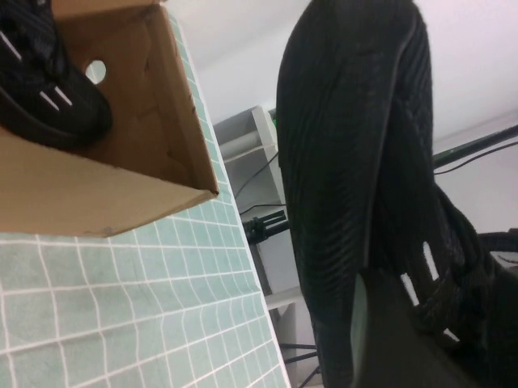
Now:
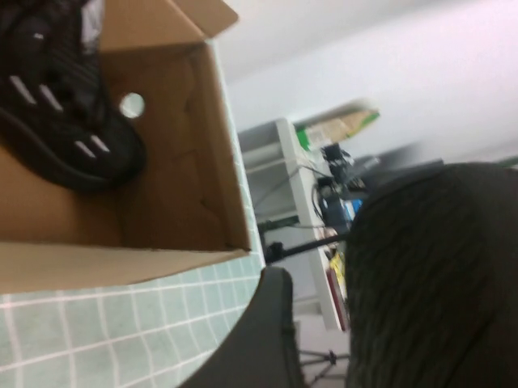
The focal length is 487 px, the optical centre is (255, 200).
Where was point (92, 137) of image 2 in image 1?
[55, 88]
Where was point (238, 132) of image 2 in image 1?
[215, 125]
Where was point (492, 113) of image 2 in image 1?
[462, 89]
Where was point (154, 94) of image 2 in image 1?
[116, 59]
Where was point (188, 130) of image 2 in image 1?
[149, 87]
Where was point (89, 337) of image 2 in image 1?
[69, 280]
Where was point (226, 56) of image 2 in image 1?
[193, 43]
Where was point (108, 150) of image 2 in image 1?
[71, 104]
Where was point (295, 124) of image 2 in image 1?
[270, 112]
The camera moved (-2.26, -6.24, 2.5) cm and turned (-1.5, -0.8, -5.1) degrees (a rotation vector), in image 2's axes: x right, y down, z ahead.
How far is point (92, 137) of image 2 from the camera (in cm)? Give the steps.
Same point in image 1: (55, 88)
Lens distortion: small
Without the rotation = (55, 88) rotated by (1.5, 0.8, 5.1) degrees = (73, 58)
Shift in y = 58 - 137 = -79 px
Pixels from centre = 58 - 200 = -142 px
Depth = (focal length * move down - pixels from centre * move ahead) / shift = (487 * (-6.24) - (-142) * 2.5) / (-79) = (-3038.88 - (-355)) / (-79) = -2683.88 / (-79) = 34.0 cm
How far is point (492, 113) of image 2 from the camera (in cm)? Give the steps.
Same point in image 1: (462, 89)
Lens distortion: small
Without the rotation = (462, 89) rotated by (1.5, 0.8, 5.1) degrees = (481, 94)
Shift in y = 94 - 113 = -19 px
Pixels from centre = 94 - 200 = -106 px
Depth = (focal length * move down - pixels from centre * move ahead) / shift = (487 * (-6.24) - (-106) * 2.5) / (-19) = (-3038.88 - (-265)) / (-19) = -2773.88 / (-19) = 146.0 cm
